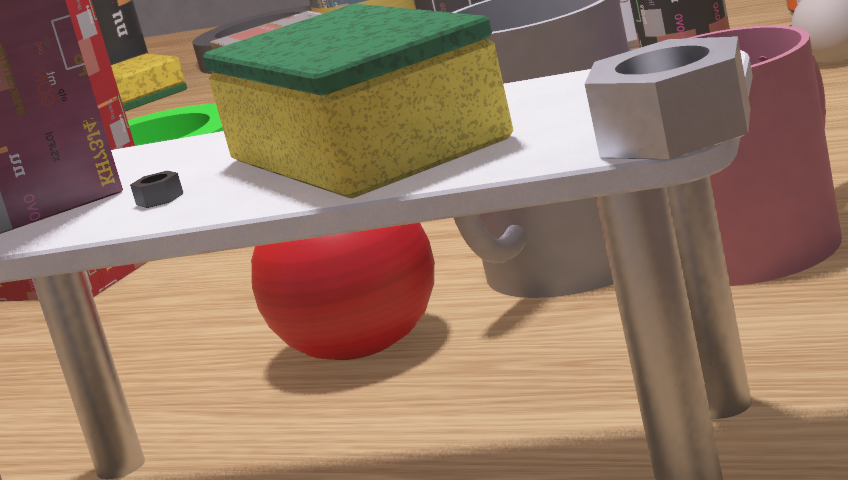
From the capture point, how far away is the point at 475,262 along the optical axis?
2.383 ft

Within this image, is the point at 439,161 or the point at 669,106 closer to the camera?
the point at 669,106

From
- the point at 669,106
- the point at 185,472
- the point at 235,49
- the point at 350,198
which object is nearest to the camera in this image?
the point at 669,106

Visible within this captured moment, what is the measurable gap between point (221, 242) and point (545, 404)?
0.549 feet

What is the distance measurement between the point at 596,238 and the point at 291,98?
0.239 m

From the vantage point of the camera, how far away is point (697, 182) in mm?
501

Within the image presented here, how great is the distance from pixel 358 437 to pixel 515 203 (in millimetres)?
183

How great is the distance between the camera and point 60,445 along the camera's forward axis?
636 millimetres

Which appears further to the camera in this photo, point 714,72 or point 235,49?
point 235,49

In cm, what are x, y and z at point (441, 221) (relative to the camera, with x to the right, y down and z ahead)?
(0.9, -0.9, 79.6)

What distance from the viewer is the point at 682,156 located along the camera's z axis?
406mm

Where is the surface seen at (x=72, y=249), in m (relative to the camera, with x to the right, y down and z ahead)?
(-0.100, 0.003, 0.458)

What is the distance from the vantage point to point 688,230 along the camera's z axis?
0.505 m

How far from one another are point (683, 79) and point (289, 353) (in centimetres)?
31.2

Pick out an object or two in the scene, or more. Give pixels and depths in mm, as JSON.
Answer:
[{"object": "sponge", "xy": [361, 95], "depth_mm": 431}]

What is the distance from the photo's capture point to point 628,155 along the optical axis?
411 millimetres

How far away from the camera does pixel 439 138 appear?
0.444 metres

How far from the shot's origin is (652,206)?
0.415m
